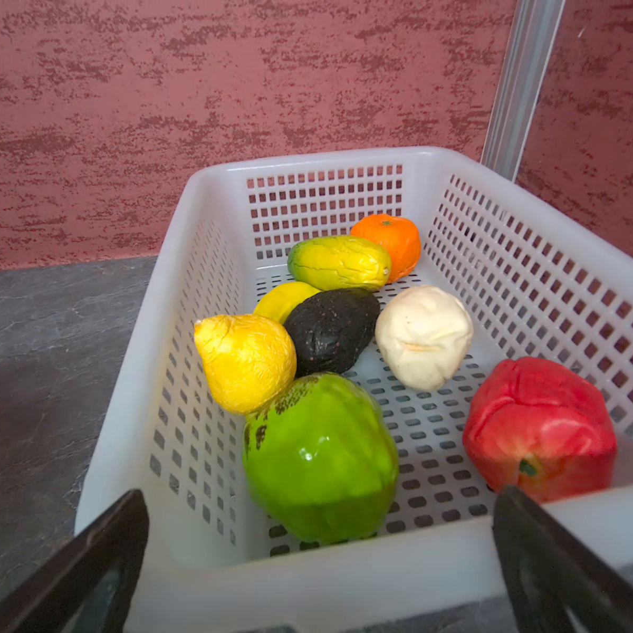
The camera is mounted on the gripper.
Looking down the gripper's axis, how far ahead of the tips is the lemon at <246, 346>? A rough figure will do. Answer in a sentence.
In the pointing direction, the distance still to close between the jaws and the lemon at <246, 346> is 9 cm.
Is the lemon at <246, 346> left or right of the gripper, and by how much? A rough figure will do. Answer in a sentence.
The arm's lateral step to align the jaws with the lemon at <246, 346> is 3 cm left.
How far does the hand have to reach forward to get level with the fruit at <319, 447>? A rough figure will do. Answer in a sentence.
The fruit at <319, 447> lies ahead of the gripper tips, along the gripper axis, by 5 cm.
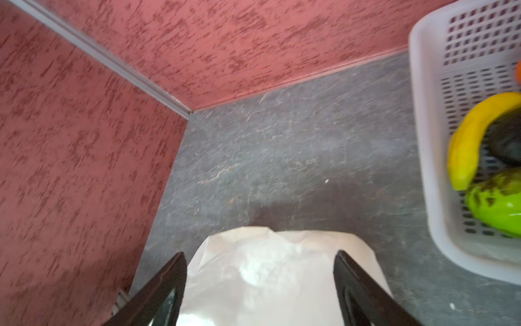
Looking down the gripper's axis, how far ahead of the tips is the yellow banana at <465, 140>? A rough figure will do. Answer in a sentence.
In the pointing direction, the distance still to close between the jaws and the yellow banana at <465, 140> is 18 cm.
Is the yellow banana at <465, 140> left or right of the gripper, and by how much? A rough figure will do. Answer in a sentence.
The arm's lateral step to align the jaws with the yellow banana at <465, 140> is 30 cm right.
